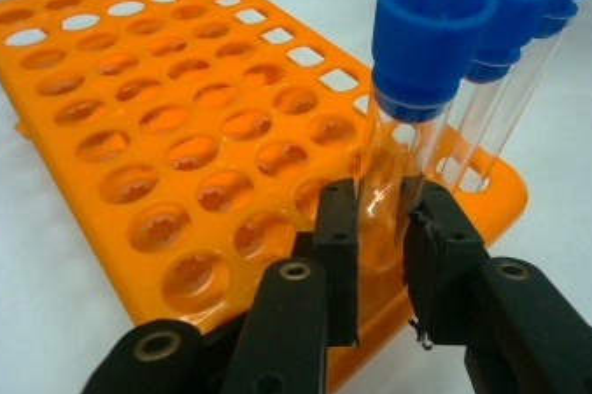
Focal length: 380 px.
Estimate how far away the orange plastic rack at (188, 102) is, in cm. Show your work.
Actual size ~ 12.2 cm
Edges: (62, 188), (318, 35)
Size in the image = sqrt((318 - 62)**2 + (188 - 35)**2) = 298 px
Depth = focal length * actual size / size in the image = 380 * 12.2 / 298 = 15.6 cm
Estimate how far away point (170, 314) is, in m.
0.097
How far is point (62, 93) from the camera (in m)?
0.156
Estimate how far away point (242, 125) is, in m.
0.144
